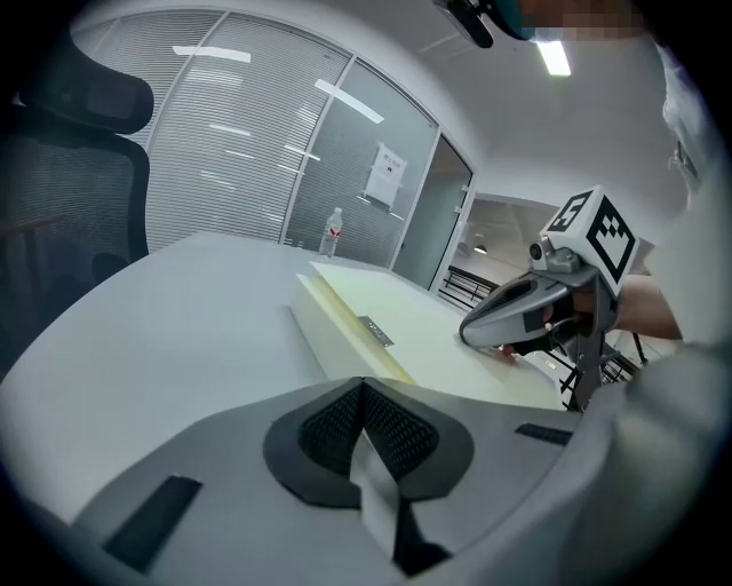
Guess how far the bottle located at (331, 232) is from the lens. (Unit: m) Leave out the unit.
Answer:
0.702
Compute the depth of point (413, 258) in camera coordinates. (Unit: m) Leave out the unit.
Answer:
2.002
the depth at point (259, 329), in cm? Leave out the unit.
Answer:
17.5
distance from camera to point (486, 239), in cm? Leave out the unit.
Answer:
407.7
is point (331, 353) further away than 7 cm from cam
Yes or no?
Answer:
yes
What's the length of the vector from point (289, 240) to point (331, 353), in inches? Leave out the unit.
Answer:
48.0
